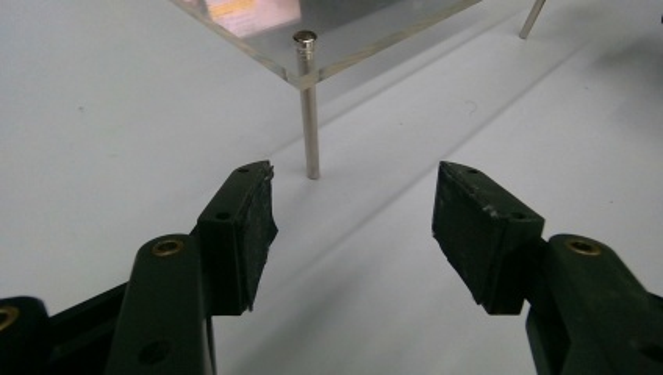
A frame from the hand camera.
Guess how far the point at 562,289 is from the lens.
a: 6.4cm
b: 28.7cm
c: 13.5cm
a
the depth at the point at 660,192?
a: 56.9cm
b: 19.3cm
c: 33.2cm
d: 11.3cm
b
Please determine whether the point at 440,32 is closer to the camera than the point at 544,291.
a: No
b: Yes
a
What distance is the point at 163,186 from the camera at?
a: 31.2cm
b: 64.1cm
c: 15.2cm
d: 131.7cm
c
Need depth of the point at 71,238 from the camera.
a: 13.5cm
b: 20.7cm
a
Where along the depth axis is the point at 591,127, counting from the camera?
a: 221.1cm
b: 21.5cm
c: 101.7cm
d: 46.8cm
b
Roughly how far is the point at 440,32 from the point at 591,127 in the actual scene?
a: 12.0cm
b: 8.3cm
a
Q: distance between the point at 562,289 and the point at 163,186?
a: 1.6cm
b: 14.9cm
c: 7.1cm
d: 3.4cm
b
